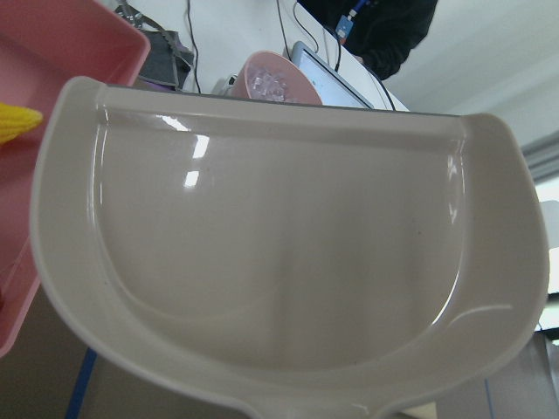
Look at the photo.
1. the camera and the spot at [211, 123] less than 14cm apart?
No.
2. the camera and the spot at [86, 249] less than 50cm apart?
Yes.
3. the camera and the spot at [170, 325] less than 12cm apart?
No.
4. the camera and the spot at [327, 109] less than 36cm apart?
Yes.
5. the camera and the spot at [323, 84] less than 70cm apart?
No.
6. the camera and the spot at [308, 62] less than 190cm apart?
Yes.
